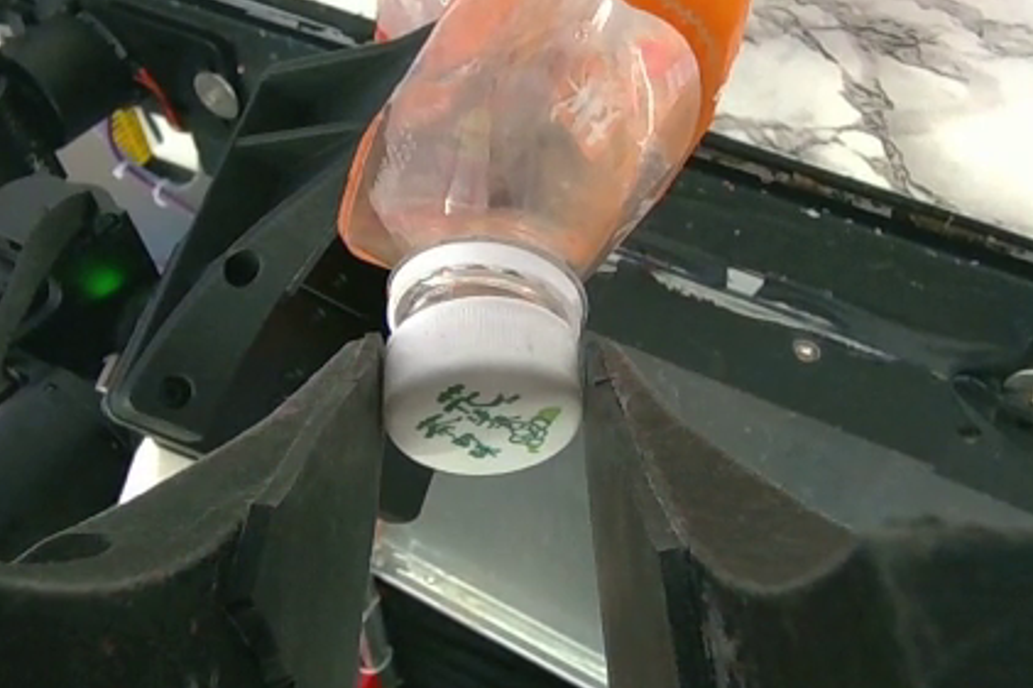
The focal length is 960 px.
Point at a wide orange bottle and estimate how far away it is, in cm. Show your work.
Pixel: (554, 101)
Opposite edges: (435, 34), (701, 133)
Apparent span = √((701 − 435)² + (133 − 34)²) = 284 px
True span ≈ 4.9 cm
Distance from the camera = focal length × true span ÷ apparent span = 960 × 4.9 ÷ 284 = 16.6 cm
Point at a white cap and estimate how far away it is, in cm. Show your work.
Pixel: (483, 400)
Opposite edges: (481, 474), (486, 244)
Apparent span = √((486 − 481)² + (474 − 244)²) = 230 px
True span ≈ 3.5 cm
Distance from the camera = focal length × true span ÷ apparent span = 960 × 3.5 ÷ 230 = 14.6 cm
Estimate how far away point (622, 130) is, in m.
0.162
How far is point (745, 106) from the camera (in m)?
0.376
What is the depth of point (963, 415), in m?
0.416
